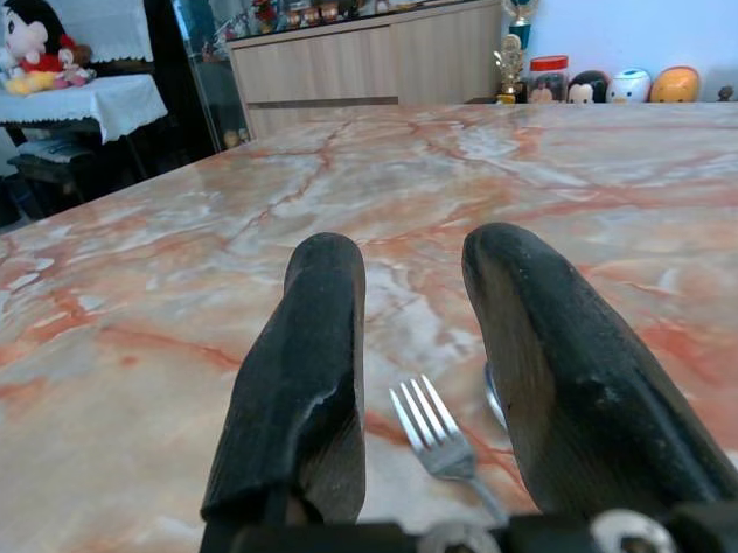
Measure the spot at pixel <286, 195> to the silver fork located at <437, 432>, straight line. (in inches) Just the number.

15.7

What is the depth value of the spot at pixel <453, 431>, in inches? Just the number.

8.7

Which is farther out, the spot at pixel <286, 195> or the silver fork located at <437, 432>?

spot at pixel <286, 195>

